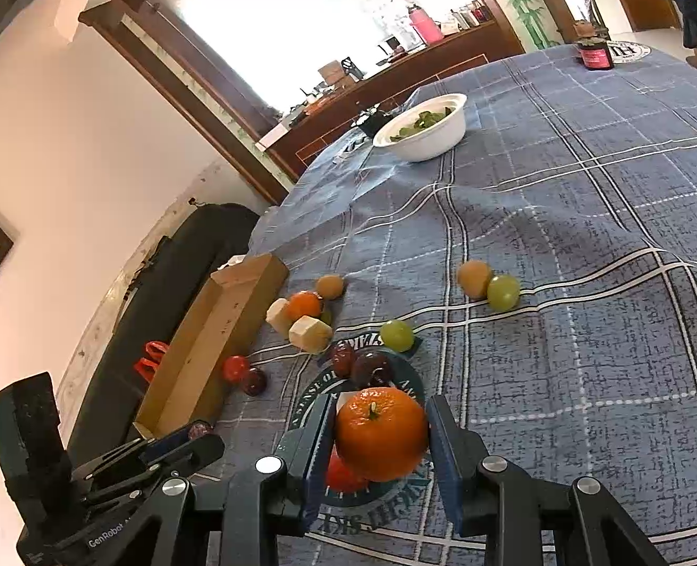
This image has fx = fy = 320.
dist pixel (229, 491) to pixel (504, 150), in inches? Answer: Roughly 15.6 in
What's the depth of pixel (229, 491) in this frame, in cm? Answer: Roughly 6.4 cm
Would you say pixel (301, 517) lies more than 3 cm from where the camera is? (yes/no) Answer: Yes
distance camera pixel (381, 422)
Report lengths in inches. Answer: Roughly 3.9 in
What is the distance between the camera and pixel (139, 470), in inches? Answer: Roughly 6.9 in
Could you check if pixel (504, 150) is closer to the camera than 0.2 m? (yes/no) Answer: No
